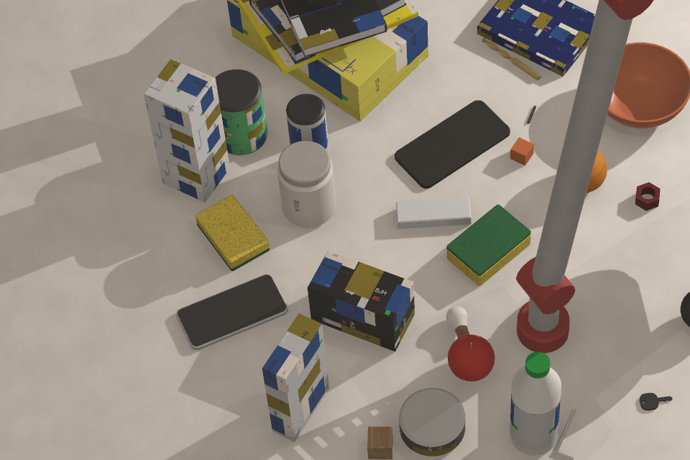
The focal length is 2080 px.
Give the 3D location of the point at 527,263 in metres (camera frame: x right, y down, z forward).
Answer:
(0.233, 0.043, 2.649)

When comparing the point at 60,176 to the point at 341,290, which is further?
the point at 60,176

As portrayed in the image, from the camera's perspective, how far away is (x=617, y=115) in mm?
2881

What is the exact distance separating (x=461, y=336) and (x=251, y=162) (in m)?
0.42

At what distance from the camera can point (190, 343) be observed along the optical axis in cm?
276.6

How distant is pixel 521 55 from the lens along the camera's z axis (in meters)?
3.01

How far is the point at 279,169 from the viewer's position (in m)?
2.79

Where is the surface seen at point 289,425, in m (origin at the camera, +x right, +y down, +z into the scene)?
(-0.071, 0.250, 2.652)

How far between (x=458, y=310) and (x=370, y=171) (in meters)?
0.28

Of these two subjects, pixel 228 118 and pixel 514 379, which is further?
pixel 228 118

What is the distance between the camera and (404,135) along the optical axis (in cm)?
294.6

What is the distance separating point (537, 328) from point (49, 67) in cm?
84.3

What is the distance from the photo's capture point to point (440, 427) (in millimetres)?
2647

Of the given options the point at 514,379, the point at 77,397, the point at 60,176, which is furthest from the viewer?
the point at 60,176

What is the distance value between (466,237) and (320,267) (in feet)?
0.70

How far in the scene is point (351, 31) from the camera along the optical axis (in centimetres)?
289.2

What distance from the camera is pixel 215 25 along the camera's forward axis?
3.07 meters
